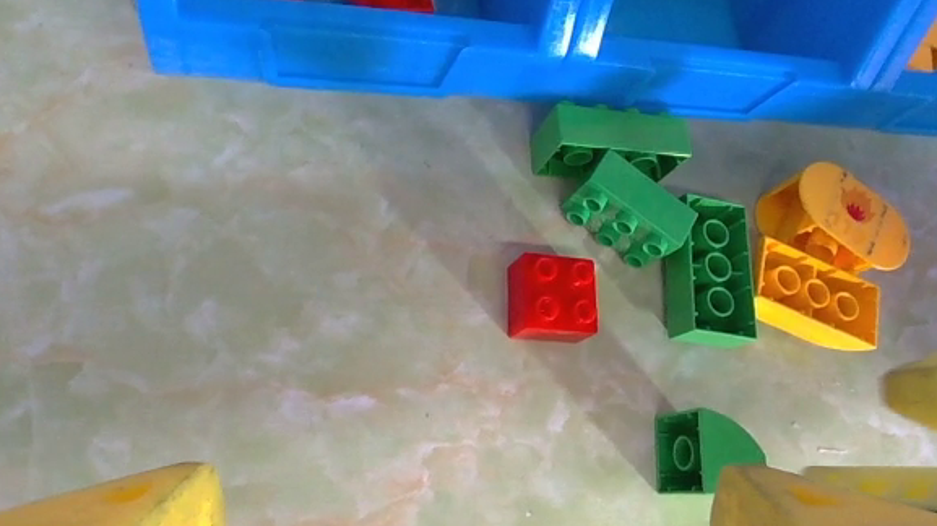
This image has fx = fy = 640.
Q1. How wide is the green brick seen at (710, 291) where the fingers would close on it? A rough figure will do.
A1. From the image, the width of the green brick seen at (710, 291) is estimated at 38 millimetres.

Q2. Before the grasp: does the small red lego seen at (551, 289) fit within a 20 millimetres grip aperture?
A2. no

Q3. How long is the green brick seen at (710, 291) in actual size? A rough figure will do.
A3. Taking its longest dimension, the green brick seen at (710, 291) measures about 67 millimetres.

